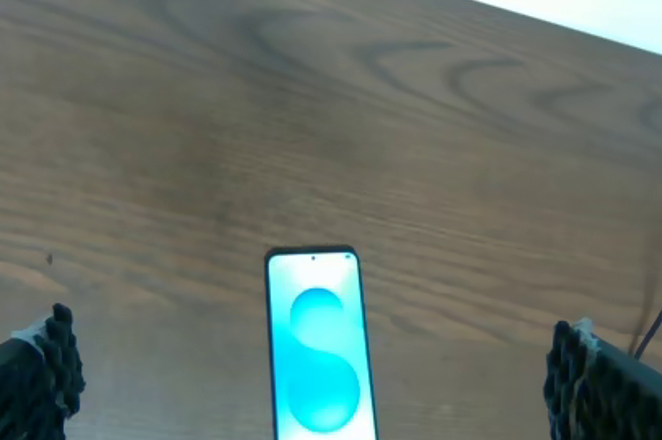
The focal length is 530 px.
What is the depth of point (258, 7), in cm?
48.5
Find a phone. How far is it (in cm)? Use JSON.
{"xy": [323, 408], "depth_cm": 37.9}
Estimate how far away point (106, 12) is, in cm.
44.2
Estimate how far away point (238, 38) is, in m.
0.469
